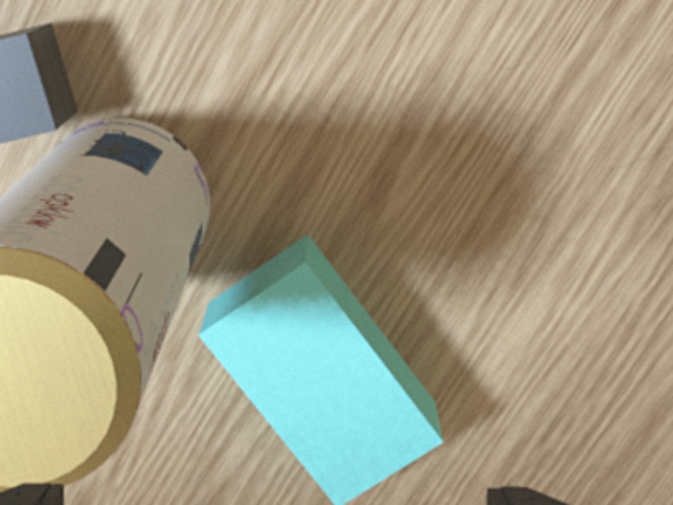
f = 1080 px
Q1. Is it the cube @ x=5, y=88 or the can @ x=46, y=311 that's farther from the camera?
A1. The cube

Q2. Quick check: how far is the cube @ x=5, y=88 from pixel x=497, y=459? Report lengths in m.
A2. Roughly 0.197 m

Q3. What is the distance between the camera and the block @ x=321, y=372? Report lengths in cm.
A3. Roughly 32.6 cm

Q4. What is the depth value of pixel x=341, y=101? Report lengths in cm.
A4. Roughly 32.7 cm

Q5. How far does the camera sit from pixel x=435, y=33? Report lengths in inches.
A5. Roughly 12.6 in

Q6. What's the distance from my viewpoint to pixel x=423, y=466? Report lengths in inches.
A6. Roughly 14.4 in

